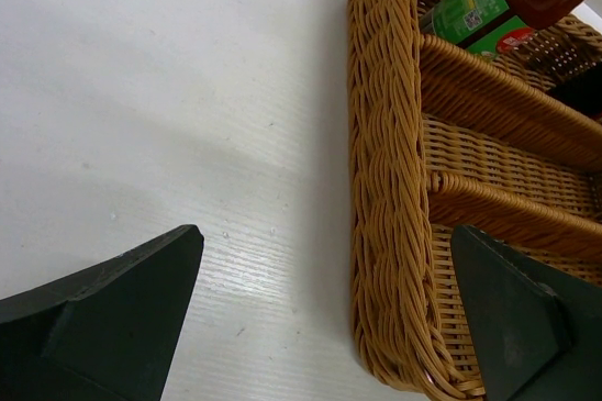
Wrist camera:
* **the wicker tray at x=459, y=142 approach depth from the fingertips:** 5.5 in.
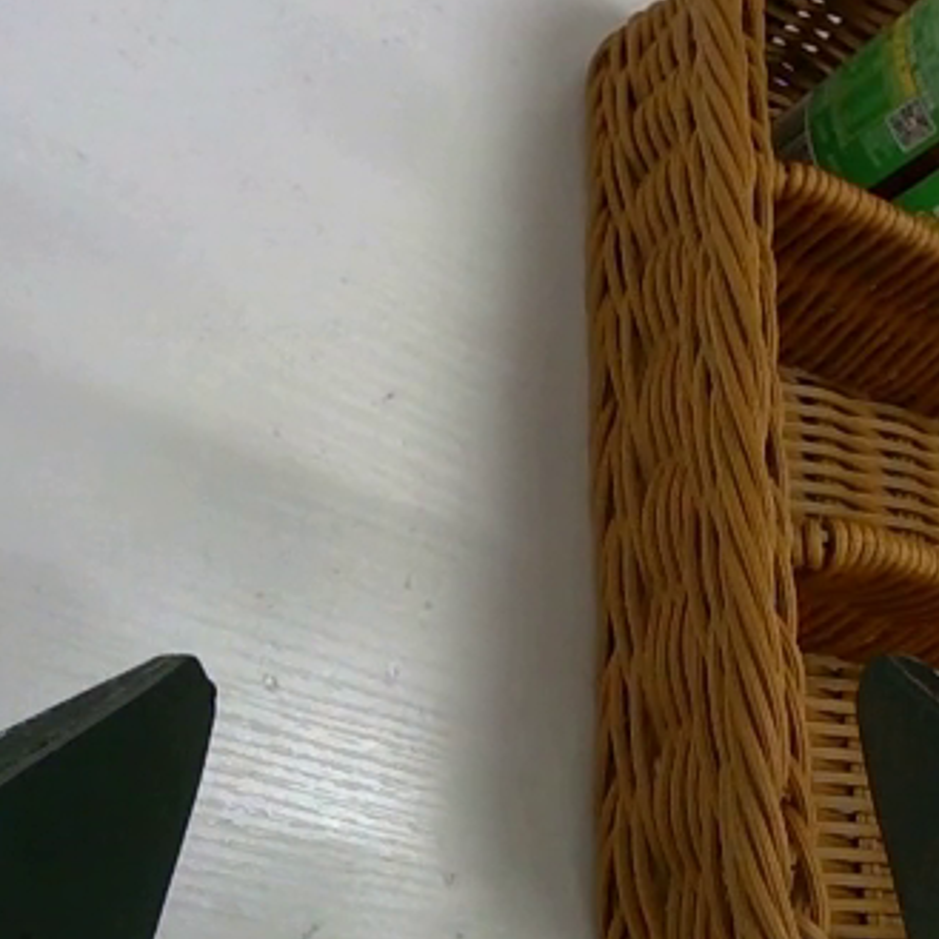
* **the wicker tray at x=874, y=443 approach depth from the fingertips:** 5.5 in.
